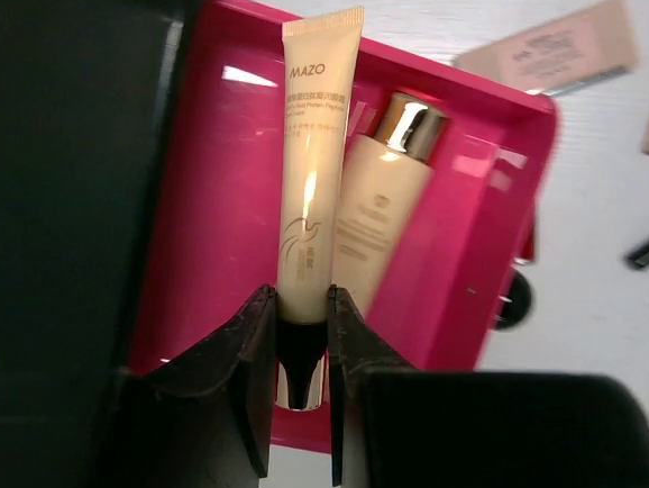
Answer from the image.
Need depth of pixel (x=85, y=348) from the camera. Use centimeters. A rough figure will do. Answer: approx. 16 cm
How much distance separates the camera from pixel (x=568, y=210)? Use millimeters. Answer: approx. 300 mm
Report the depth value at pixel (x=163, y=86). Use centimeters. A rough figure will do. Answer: approx. 14 cm
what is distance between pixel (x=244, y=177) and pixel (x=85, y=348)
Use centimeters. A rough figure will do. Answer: approx. 9 cm
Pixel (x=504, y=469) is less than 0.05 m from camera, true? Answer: yes
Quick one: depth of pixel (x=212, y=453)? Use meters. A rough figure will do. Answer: approx. 0.07 m
